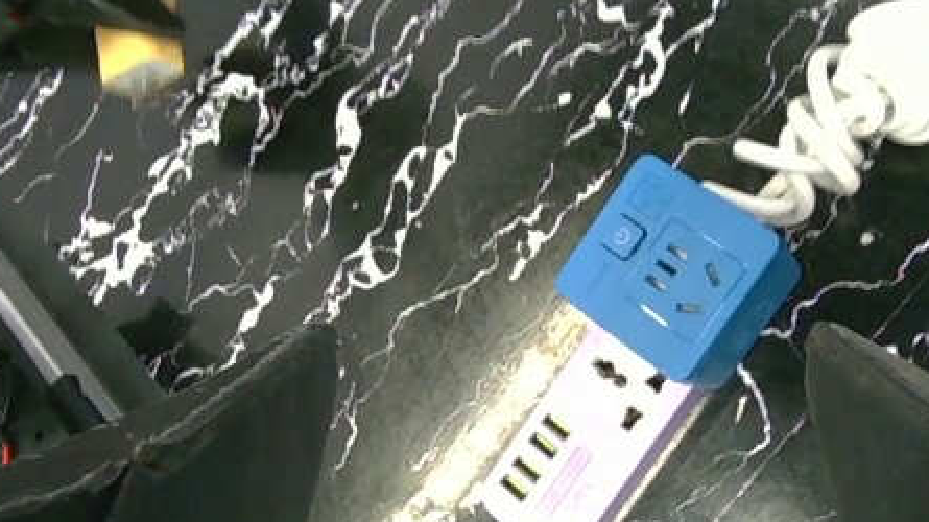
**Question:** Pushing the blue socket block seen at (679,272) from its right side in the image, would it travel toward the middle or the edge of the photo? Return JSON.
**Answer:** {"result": "the middle"}

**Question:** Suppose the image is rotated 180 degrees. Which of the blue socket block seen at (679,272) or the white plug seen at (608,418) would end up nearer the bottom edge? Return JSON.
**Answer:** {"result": "the blue socket block"}

